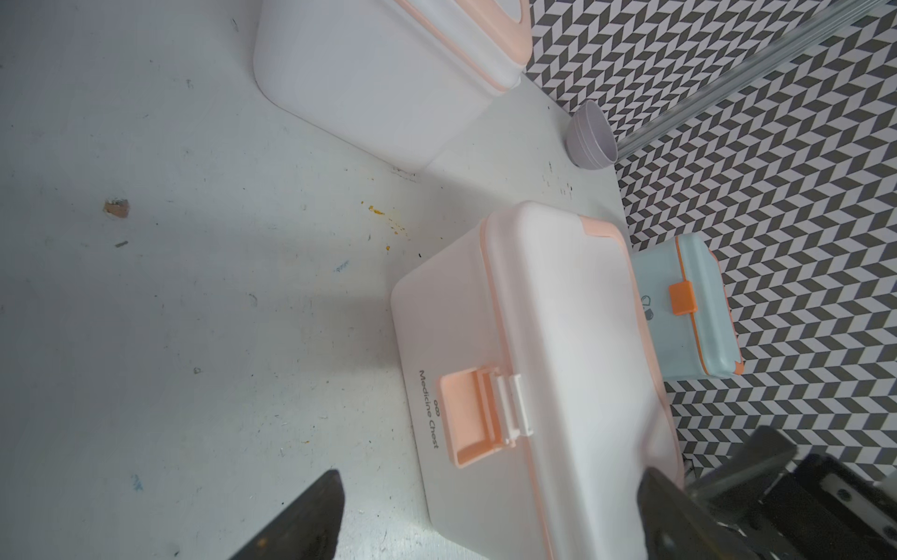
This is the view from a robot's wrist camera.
The latch at (468, 416) sits 78 mm from the gripper's fingertips.
